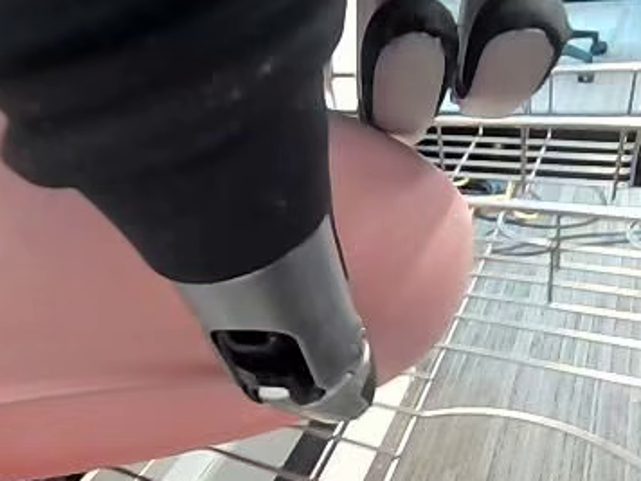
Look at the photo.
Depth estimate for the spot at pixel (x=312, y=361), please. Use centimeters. 8.2cm
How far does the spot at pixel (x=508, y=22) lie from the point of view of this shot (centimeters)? 10.7cm
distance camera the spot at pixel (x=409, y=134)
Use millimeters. 128mm
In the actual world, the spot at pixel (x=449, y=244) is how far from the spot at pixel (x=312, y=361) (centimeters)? 5.4cm
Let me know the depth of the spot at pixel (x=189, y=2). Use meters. 0.044m
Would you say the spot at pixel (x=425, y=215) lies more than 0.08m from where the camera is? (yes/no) Yes
